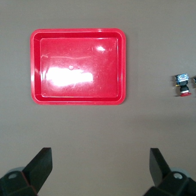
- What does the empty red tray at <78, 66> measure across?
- 33.3 centimetres
